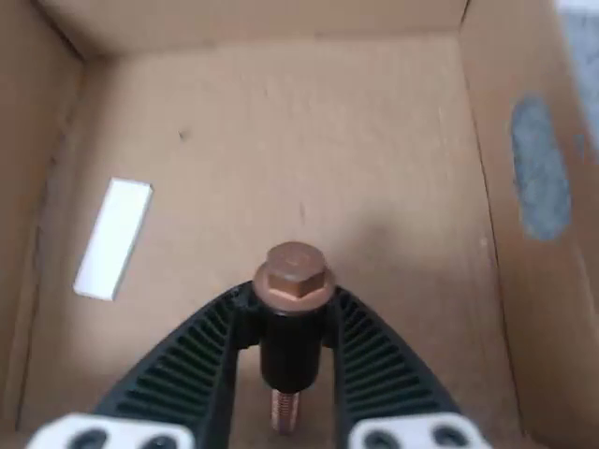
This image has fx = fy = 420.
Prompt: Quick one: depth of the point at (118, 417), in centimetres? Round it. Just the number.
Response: 7

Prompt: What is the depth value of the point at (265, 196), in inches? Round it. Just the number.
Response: 7

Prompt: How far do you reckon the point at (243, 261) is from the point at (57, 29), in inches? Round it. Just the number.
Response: 5

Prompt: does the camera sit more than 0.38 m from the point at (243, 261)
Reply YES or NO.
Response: NO

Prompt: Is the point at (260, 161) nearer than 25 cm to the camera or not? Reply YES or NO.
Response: YES

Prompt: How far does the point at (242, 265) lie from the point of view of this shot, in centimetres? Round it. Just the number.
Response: 17

